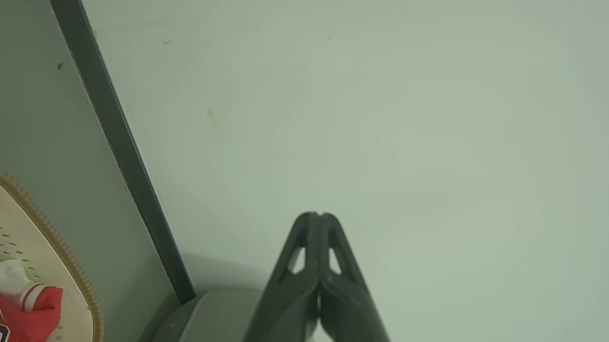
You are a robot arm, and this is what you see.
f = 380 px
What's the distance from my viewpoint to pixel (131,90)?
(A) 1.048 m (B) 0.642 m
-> (B) 0.642 m
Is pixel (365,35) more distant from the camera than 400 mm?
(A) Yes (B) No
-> (A) Yes
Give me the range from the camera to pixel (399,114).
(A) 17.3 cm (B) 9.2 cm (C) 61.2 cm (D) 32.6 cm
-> (C) 61.2 cm
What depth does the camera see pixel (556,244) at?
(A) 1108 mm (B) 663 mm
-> (B) 663 mm
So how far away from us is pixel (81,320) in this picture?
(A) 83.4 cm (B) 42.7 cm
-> (B) 42.7 cm
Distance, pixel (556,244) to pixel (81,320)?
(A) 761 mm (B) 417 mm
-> (A) 761 mm
